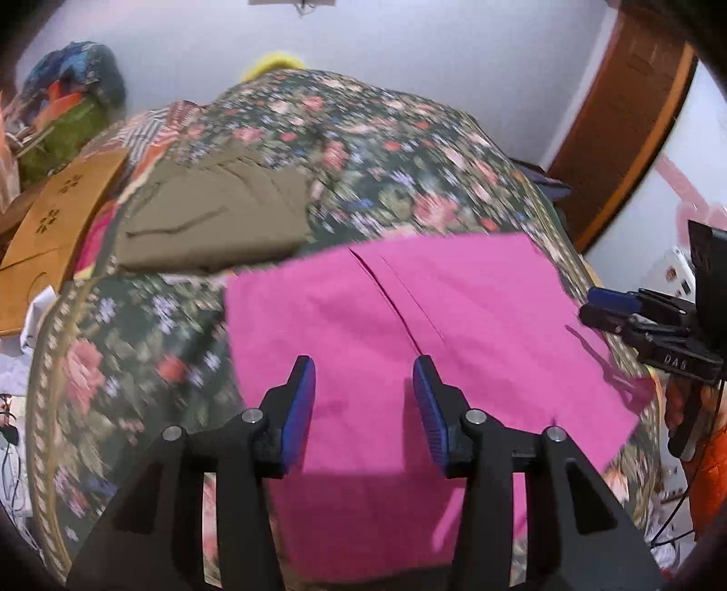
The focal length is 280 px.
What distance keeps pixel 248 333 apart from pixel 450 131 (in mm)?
530

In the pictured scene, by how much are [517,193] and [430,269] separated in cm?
35.4

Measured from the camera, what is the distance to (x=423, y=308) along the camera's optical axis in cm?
17.2

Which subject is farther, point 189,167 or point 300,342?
point 189,167

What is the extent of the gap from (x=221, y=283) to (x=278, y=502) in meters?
0.186

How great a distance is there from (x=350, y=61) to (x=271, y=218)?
1412 mm

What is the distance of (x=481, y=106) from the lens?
1.436 metres

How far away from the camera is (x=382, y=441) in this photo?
0.116m

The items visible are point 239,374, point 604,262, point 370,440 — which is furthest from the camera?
point 604,262

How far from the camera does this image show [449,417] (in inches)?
3.03

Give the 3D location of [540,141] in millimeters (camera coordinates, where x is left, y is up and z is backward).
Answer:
(-1451, 1258, -1722)

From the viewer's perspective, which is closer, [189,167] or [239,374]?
[239,374]

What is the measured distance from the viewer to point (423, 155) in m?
0.356

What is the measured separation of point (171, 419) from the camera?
14.8 centimetres

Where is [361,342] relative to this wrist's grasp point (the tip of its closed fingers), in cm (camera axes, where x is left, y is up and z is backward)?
(0.2, 0.8, -2.4)

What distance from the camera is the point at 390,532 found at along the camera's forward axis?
8.9 centimetres

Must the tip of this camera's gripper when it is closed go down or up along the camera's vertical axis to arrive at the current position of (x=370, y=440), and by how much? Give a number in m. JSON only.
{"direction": "down", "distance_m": 0.033}

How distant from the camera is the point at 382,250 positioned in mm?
211

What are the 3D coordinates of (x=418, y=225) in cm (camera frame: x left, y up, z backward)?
(-6.2, 7.9, -31.9)

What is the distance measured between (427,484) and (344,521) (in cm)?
4.1

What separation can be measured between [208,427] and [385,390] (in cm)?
13.0

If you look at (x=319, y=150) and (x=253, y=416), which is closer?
(x=253, y=416)

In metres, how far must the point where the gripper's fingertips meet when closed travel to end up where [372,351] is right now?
0.021

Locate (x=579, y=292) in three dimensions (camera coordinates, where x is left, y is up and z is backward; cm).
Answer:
(-32.6, 0.2, -33.5)

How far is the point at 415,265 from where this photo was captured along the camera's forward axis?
19.8 cm

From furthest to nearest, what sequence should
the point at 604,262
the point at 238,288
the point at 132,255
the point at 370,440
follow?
1. the point at 604,262
2. the point at 132,255
3. the point at 238,288
4. the point at 370,440

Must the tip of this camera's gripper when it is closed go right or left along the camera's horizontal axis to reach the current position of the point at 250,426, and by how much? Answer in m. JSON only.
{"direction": "left", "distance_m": 0.033}
